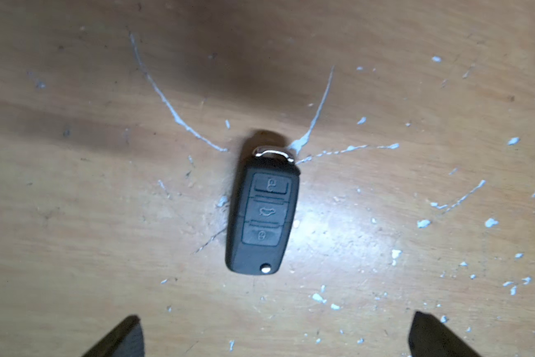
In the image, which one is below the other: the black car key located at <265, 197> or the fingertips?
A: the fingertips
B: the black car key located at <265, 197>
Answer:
A
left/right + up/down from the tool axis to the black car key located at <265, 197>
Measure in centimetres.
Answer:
left 0.4cm; up 1.2cm
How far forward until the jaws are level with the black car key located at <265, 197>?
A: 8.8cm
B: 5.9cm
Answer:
B
